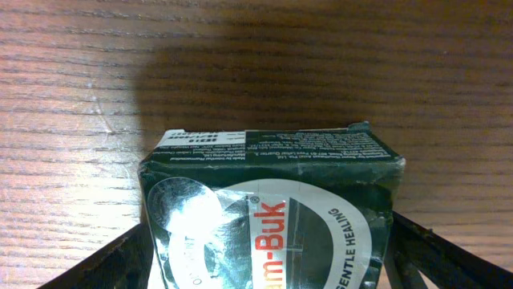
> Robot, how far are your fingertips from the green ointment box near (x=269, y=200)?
About 4.0 cm.
